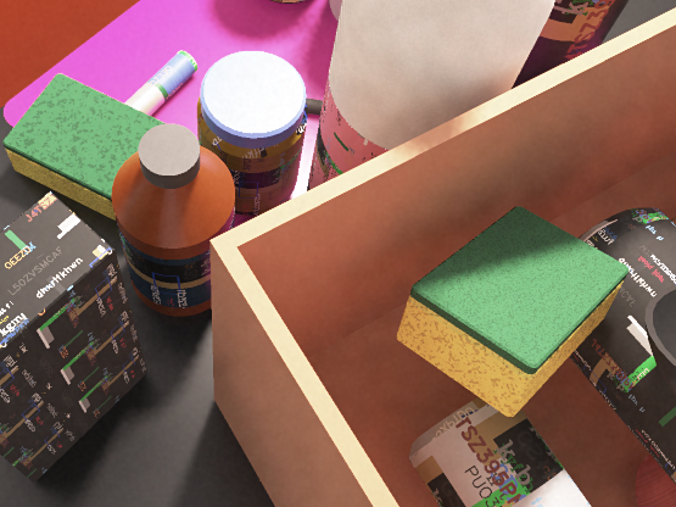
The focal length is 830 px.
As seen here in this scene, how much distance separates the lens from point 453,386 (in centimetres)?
51.8

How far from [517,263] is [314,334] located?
0.433ft

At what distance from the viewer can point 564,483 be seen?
0.440m

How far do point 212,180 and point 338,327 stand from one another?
121mm

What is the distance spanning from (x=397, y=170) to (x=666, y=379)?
5.49 inches

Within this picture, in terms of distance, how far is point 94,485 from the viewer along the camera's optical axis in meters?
0.469

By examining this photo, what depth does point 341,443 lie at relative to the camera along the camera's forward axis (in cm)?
27.6

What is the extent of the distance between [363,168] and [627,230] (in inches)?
7.11

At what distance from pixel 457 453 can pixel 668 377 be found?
0.425 feet

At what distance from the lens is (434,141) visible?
1.086ft

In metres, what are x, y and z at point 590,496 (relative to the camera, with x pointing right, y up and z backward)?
(0.147, -0.142, -0.501)

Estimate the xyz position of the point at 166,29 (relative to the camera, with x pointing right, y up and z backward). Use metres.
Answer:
(-0.128, 0.166, -0.610)

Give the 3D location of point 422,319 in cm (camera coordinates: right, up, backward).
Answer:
(3.7, -2.9, -37.2)

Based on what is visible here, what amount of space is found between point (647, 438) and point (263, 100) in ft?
0.887

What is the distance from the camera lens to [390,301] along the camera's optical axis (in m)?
0.511

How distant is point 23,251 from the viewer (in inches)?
13.22

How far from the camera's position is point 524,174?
44.0 cm

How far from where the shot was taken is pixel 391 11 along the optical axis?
33.3 cm
